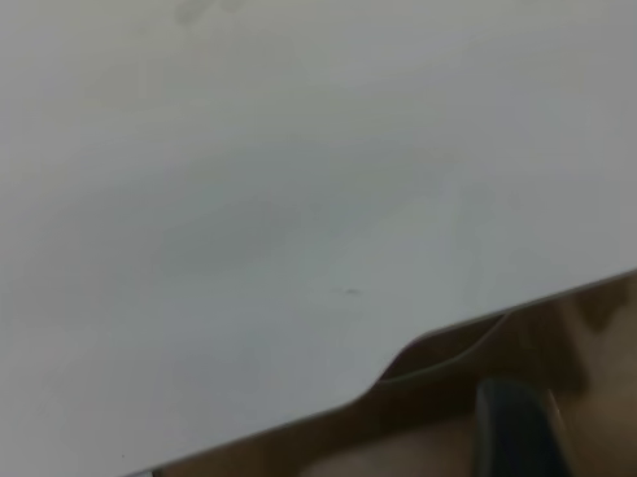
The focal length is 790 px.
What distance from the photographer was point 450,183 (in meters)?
0.485

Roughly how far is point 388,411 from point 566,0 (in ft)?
2.823

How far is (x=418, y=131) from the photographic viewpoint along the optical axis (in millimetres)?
495

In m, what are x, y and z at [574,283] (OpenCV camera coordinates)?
(0.151, 0.027, 0.468)

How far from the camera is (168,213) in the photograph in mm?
475

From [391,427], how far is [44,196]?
0.892 m

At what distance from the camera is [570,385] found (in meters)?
1.276

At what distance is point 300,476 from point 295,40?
2.886ft

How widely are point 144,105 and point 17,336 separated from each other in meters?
0.157

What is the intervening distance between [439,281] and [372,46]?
161 mm

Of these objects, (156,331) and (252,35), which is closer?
(156,331)

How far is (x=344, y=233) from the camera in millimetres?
474

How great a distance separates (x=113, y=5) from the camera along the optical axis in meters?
0.517

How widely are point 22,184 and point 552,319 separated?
1018 mm

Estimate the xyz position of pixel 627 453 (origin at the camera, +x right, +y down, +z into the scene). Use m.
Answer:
(0.486, 0.339, 1.244)

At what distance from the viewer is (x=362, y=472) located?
1.239 meters

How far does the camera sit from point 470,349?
129.5cm

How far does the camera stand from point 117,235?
1.543ft

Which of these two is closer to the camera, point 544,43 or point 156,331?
point 156,331

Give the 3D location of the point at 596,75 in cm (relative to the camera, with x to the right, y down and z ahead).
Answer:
(17.8, -10.4, 50.9)

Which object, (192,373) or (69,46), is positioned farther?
(69,46)
